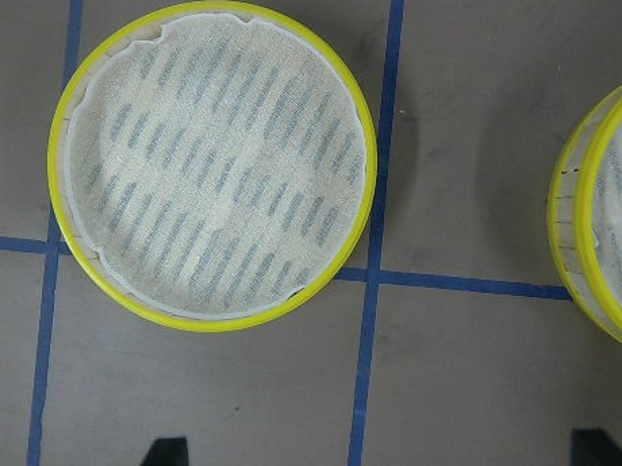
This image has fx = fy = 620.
<question>Looking at this photo, what's the depth of the spot at (39, 277)?</question>
<answer>484 mm or so.</answer>
<question>Looking at this photo, what's the depth of the spot at (472, 39)?</question>
<answer>458 mm or so.</answer>
<question>Looking at this photo, what's the depth of the spot at (469, 362)?</question>
<answer>467 mm or so.</answer>
<question>Looking at this photo, what's the depth of the spot at (112, 200)?</question>
<answer>444 mm or so.</answer>
<question>Looking at this photo, what's the depth of the spot at (271, 384)?</question>
<answer>476 mm or so.</answer>
<question>Looking at this photo, what's the depth of the spot at (268, 134)?</question>
<answer>443 mm or so.</answer>
<question>Check whether the distance from the camera to the spot at (235, 107) is below 580 mm.</question>
<answer>Yes</answer>
